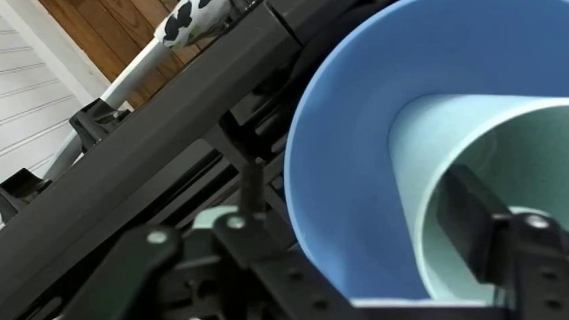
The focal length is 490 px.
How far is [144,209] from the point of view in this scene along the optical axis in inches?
13.55

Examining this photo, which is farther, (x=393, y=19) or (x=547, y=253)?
(x=393, y=19)

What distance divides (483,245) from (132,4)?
3.987 feet

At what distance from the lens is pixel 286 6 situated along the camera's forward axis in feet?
0.90

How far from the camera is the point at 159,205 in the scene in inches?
13.79

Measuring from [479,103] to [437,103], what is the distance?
50 millimetres

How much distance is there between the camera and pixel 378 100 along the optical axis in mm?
284

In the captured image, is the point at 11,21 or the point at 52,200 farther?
the point at 11,21

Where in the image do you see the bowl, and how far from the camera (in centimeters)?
(345, 158), 28.5 centimeters

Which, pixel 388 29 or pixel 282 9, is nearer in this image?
pixel 388 29

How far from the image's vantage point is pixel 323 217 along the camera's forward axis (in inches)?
10.23

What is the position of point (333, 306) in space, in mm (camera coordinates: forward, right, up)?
(88, 8, -25)

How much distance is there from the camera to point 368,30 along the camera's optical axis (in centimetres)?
21.7

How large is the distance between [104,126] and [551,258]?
34.3 centimetres

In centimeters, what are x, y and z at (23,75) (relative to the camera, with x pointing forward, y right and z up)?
(95.7, -52.1, 16.8)

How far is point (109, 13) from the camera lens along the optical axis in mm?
1205

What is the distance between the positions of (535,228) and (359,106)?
0.541ft

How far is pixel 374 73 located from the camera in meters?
0.27
